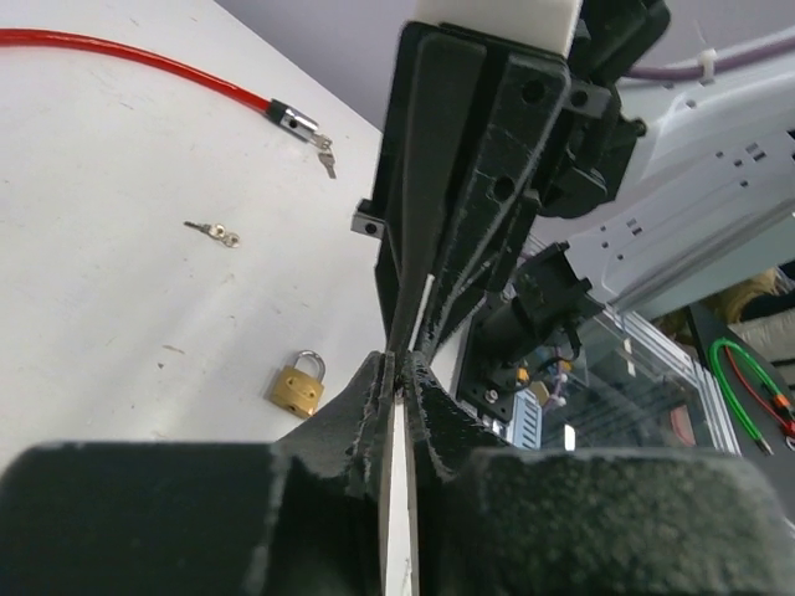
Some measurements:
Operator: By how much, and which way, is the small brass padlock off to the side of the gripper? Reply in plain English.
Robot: Around 8.1 centimetres to the left.
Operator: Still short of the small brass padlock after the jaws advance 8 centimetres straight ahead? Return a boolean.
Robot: True
